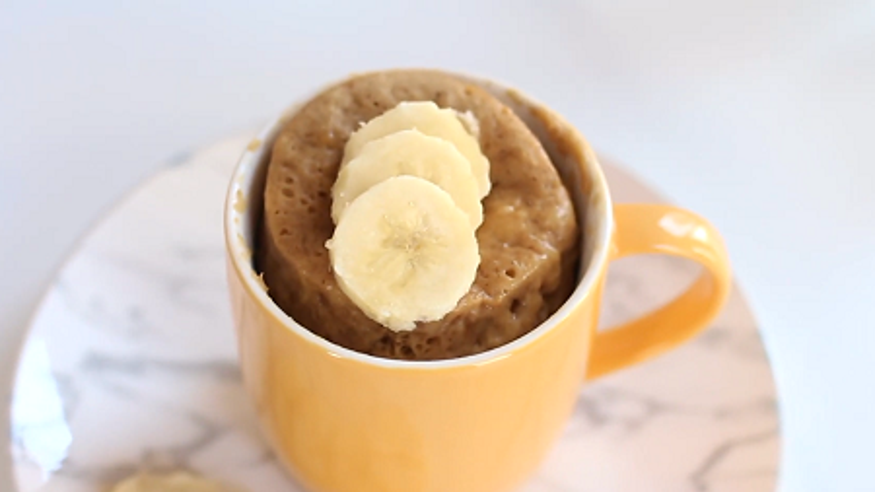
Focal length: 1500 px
**Question:** Let's figure out how wide the banana mug cake at pixel (415, 218) is.
1. 3 centimetres 2. 7 centimetres
**Answer:** 2

**Question:** What's the banana slice at pixel (405, 253)'s width?
1. 6 centimetres 2. 3 centimetres 3. 11 centimetres
**Answer:** 2

**Question:** Please give distance of the banana mug cake at pixel (415, 218) from the mug rim at pixel (345, 352).
1. 2 centimetres 2. 7 centimetres 3. 3 centimetres 4. 5 centimetres
**Answer:** 3

**Question:** From this photo, how wide is the mug handle at pixel (681, 308) (cm)? A rough figure will do.
**Answer:** 3 centimetres

